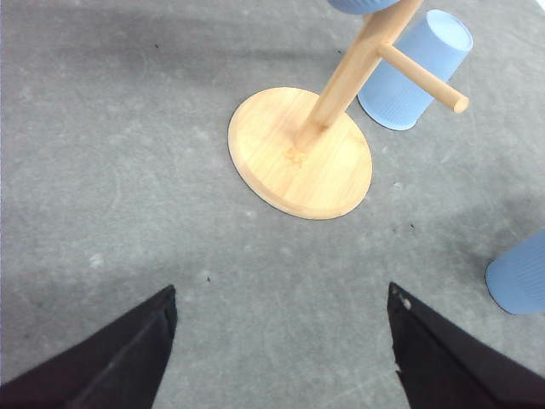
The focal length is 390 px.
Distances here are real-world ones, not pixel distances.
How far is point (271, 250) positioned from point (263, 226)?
23 millimetres

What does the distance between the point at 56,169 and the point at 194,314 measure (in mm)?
154

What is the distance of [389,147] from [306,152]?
0.397 ft

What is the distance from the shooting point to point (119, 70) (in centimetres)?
36.2

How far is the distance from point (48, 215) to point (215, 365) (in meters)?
0.161

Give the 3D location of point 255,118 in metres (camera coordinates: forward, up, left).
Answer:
(0.377, 0.084, 0.028)

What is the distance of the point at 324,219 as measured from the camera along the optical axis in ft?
1.194

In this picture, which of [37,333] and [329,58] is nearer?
[37,333]

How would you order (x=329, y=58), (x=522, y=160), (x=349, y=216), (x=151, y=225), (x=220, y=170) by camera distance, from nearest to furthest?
(x=151, y=225) → (x=220, y=170) → (x=349, y=216) → (x=329, y=58) → (x=522, y=160)

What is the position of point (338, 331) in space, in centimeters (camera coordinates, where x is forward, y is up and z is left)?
(31.6, -10.4, -4.5)

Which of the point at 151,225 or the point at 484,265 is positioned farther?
the point at 484,265

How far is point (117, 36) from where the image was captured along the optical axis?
1.246 ft

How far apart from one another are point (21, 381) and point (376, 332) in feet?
0.965

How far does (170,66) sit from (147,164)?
0.119 meters

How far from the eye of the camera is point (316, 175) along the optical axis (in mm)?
369

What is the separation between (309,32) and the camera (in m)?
0.493

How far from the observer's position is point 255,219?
0.338 meters

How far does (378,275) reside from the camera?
0.356m

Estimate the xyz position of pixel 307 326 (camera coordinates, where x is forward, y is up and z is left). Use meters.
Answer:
(0.309, -0.098, -0.019)

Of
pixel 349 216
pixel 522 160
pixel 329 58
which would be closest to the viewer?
pixel 349 216

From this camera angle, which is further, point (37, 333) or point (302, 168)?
point (302, 168)

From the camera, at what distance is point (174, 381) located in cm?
25.9

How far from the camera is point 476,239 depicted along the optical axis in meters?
0.424
